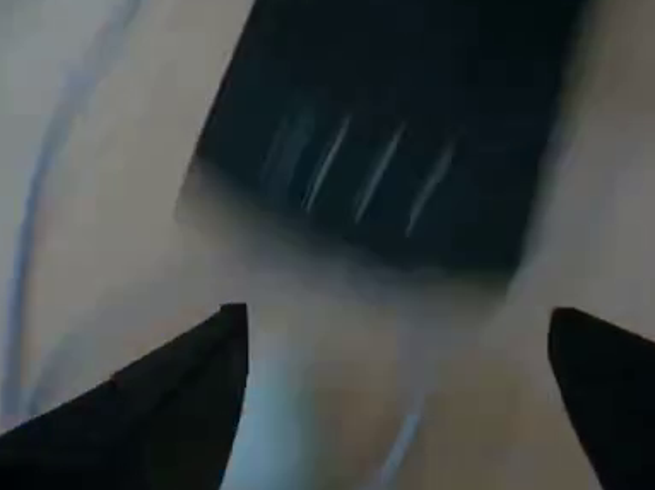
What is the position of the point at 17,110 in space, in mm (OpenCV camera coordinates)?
(-120, -52, 216)

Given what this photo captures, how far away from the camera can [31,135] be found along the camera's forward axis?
0.696ft

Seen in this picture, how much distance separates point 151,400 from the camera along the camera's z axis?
0.07m

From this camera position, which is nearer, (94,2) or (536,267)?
(536,267)

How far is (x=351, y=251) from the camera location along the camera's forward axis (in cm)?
17.7

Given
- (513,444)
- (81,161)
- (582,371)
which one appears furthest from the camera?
(81,161)

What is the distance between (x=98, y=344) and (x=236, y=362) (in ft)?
0.35

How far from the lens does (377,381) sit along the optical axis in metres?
0.17

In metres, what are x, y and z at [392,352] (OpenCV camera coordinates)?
(0.020, 0.033, 0.168)

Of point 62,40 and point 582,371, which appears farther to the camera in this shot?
point 62,40

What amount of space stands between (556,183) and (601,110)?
0.03 meters

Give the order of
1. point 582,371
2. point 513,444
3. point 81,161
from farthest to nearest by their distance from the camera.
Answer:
point 81,161, point 513,444, point 582,371

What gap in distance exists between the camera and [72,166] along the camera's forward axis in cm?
20.5

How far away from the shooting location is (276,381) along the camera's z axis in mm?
171

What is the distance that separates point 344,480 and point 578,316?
3.67 inches

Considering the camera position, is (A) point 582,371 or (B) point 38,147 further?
(B) point 38,147

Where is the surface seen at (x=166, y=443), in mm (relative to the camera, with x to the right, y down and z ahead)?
(-20, 25, 70)

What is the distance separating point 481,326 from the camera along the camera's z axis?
0.17m

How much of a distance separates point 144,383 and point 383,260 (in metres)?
0.11

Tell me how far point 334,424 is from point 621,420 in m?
0.10

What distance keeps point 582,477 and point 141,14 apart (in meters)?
0.22

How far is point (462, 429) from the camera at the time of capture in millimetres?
159

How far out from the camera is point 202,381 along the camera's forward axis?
0.08 metres
